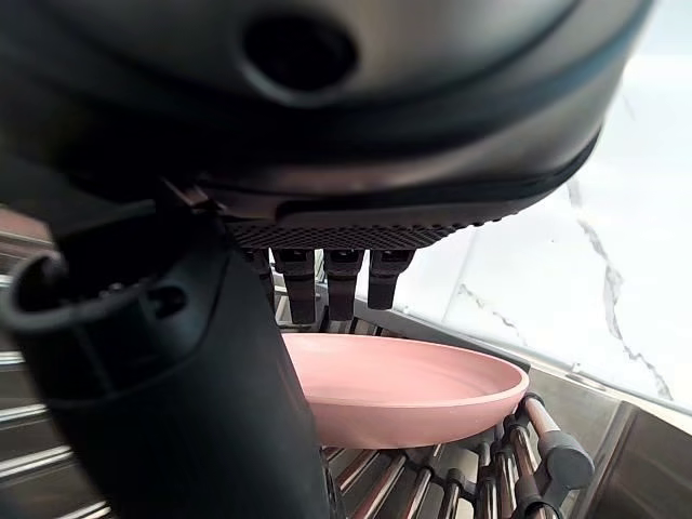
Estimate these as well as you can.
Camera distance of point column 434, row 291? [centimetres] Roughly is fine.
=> 47 centimetres
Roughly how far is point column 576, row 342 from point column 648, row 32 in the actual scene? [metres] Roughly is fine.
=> 0.37 metres
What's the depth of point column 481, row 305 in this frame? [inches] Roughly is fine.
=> 17 inches
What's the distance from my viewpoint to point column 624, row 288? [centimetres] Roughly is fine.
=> 37 centimetres
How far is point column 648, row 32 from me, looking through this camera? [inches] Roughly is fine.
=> 15 inches
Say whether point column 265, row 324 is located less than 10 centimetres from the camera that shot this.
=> yes
